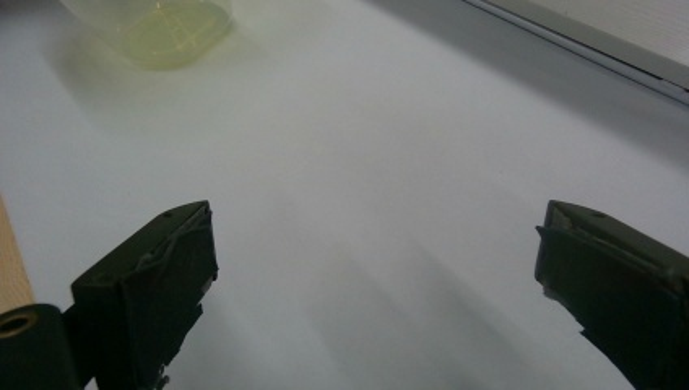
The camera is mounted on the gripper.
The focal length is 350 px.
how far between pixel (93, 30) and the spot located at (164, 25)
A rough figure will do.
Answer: Roughly 2 in.
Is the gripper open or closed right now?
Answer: Open
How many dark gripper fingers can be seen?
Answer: Two dark gripper fingers can be seen.
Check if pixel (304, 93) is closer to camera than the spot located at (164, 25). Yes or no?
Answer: yes
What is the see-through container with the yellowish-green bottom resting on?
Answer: It is resting on a white surface.
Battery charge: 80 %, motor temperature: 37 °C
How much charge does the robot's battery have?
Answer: 80 %
